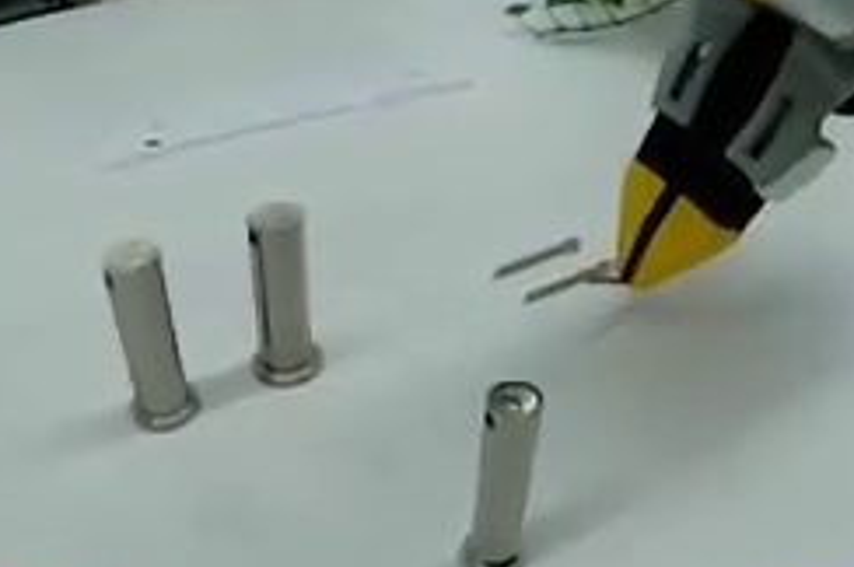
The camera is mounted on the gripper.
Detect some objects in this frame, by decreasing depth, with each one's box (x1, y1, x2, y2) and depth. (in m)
1. silver metal cylinder: [248, 203, 322, 388]; 0.265 m
2. silver metal cylinder: [102, 238, 200, 430]; 0.217 m

